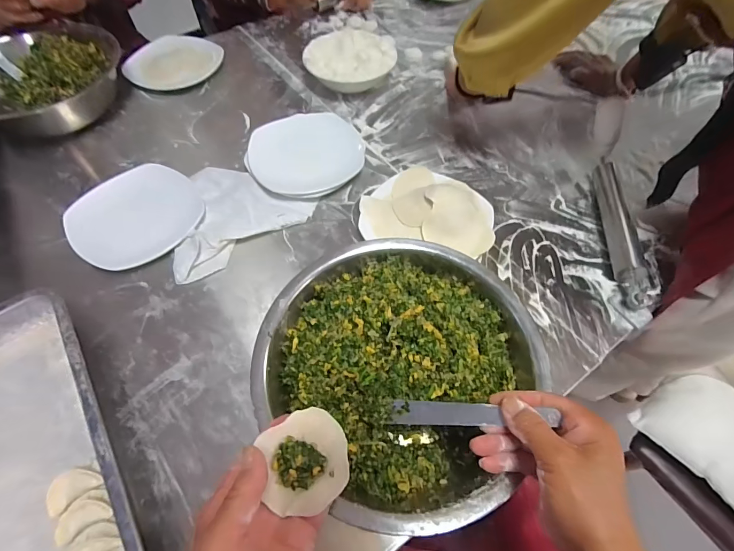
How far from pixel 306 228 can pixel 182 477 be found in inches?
13.65

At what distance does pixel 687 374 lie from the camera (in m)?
0.603

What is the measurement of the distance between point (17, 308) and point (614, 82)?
104.8cm

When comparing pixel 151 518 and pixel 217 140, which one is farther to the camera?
pixel 217 140

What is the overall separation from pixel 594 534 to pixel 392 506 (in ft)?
0.521

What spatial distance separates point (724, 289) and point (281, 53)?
2.885ft

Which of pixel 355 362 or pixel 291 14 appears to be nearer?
pixel 355 362

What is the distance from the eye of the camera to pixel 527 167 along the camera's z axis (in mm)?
645

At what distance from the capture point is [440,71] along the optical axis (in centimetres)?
79.5

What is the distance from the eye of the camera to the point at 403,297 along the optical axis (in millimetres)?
399

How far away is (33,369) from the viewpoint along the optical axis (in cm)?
45.5

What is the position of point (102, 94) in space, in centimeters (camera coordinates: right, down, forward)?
(-49.2, -33.7, 70.0)

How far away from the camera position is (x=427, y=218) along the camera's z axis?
1.713 ft

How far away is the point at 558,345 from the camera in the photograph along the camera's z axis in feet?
1.547

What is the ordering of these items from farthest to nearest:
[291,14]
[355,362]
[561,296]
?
1. [291,14]
2. [561,296]
3. [355,362]

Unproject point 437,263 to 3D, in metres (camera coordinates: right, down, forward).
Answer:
(0.087, -0.015, 0.465)

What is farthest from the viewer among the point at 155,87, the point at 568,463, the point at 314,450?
the point at 155,87

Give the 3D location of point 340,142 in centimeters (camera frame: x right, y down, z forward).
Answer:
(-4.7, -23.6, 66.6)

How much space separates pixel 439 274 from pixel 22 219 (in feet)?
2.216

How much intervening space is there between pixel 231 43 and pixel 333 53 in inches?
11.12

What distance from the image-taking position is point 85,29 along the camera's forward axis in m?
0.698

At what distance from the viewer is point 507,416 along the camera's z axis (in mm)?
302

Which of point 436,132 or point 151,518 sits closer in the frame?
point 151,518
